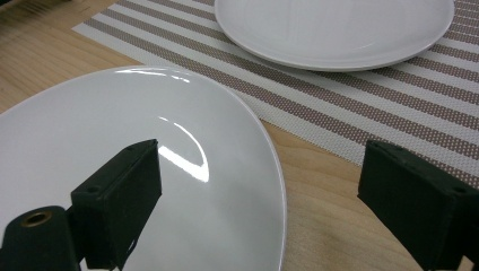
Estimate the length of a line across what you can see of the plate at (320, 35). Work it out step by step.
Actual size ≈ 15.8 cm
Edges: (227, 35), (442, 35)
Size in the image = 442 − 227 = 215 px
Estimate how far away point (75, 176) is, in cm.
15.4
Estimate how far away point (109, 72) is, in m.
0.179
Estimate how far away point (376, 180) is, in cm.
8.4
